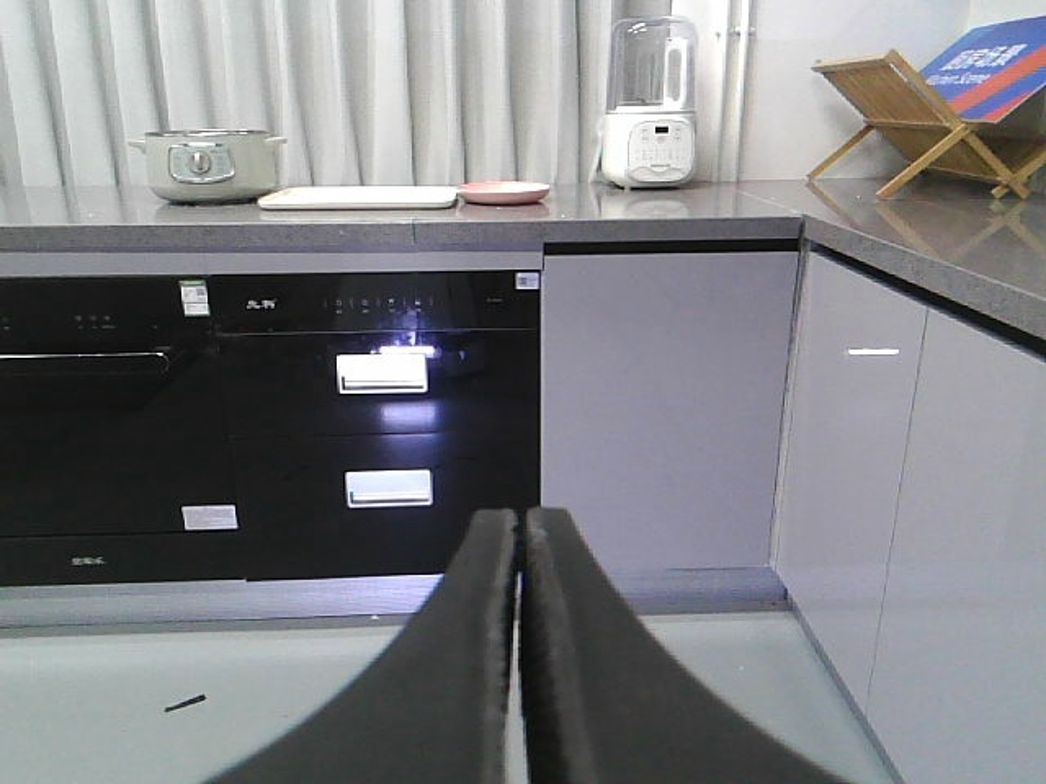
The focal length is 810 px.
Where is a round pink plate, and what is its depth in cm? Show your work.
Pixel: (504, 191)
Edge pixels: (458, 192), (548, 192)
Size in pixels = 548 − 458 = 90 px
Real size ≈ 18.2 cm
Distance from the camera = focal length × real size / size in pixels = 810 × 18.2 / 90 = 163.8 cm
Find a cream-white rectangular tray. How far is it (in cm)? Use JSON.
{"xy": [357, 198], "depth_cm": 166.8}
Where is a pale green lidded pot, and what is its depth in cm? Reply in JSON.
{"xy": [205, 164], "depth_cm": 160.3}
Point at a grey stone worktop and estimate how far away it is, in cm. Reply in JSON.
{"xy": [654, 206], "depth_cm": 158.8}
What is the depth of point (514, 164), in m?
2.013
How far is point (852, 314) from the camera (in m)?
1.271
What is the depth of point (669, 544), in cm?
159.5
